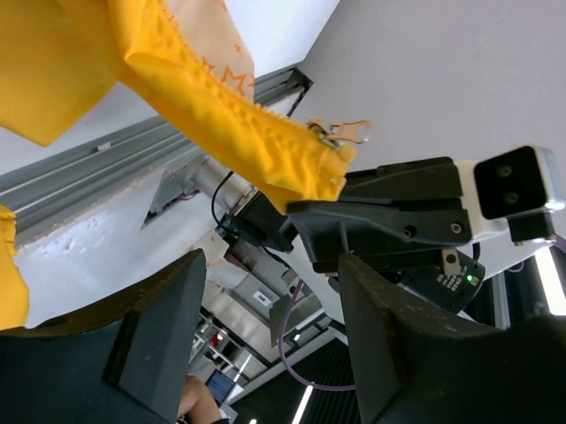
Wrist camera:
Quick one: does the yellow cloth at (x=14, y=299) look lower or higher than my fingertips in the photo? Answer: lower
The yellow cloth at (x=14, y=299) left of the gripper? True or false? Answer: true
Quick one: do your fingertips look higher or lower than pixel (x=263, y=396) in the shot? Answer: higher
